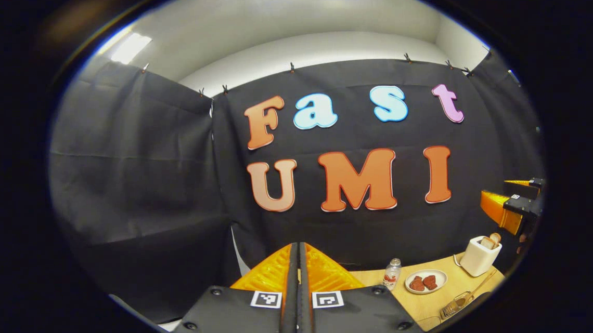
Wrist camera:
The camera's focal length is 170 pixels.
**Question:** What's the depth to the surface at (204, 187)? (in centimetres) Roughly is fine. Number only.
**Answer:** 90

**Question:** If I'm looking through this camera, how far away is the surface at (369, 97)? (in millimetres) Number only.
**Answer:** 708

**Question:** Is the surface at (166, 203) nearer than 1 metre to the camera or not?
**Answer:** Yes

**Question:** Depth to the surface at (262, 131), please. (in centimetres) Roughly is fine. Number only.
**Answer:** 94

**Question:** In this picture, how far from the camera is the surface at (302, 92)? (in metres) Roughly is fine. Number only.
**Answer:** 0.86

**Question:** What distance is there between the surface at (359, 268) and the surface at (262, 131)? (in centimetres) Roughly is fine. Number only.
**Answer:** 101

